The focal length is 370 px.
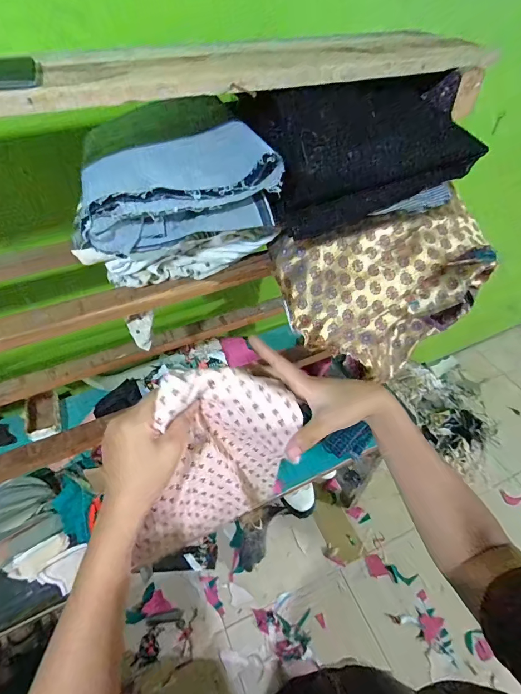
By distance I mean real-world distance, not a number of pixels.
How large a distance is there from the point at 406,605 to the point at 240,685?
0.524 meters

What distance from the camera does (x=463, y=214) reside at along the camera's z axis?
505 millimetres

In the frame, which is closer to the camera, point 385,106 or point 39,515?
point 385,106

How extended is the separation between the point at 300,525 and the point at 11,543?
0.874 meters

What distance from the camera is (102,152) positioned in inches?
18.72

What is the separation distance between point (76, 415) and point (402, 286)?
2.593 ft

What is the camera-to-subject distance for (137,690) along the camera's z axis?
98.2cm

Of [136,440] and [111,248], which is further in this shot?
[111,248]

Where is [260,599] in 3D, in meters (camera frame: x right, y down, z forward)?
(0.001, 0.762, 1.116)

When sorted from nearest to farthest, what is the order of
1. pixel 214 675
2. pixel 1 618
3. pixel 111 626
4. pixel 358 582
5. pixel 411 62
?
pixel 111 626
pixel 411 62
pixel 1 618
pixel 214 675
pixel 358 582

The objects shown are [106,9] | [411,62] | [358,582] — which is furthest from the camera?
[358,582]

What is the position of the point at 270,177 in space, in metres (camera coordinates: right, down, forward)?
(0.010, -0.177, 0.387)

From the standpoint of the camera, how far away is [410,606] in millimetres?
1109

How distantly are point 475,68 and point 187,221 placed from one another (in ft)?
1.363

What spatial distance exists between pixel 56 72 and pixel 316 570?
1.328m

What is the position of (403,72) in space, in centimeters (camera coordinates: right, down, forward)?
(16.6, -31.9, 43.1)

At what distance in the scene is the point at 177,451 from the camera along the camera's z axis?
13.15 inches

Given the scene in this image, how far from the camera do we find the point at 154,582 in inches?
44.81

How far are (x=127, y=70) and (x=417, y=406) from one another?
1498mm

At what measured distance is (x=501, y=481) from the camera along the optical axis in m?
1.367

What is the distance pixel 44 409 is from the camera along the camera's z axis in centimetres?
87.9

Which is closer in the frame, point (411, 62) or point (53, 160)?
point (411, 62)

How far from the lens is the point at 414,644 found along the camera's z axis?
3.460 feet
